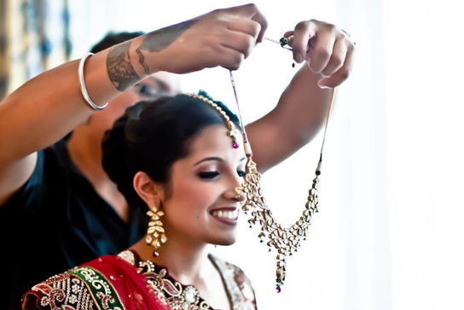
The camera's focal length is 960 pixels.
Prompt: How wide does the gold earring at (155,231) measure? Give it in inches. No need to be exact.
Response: I'd say 1 inch.

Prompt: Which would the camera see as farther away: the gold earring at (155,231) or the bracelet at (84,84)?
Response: the gold earring

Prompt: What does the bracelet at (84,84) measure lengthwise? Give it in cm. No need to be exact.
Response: Approximately 7 centimeters.

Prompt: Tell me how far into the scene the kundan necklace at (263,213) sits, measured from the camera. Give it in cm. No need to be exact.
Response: Close to 132 centimeters.

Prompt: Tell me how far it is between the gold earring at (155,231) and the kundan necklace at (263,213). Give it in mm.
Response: That's roughly 182 millimeters.

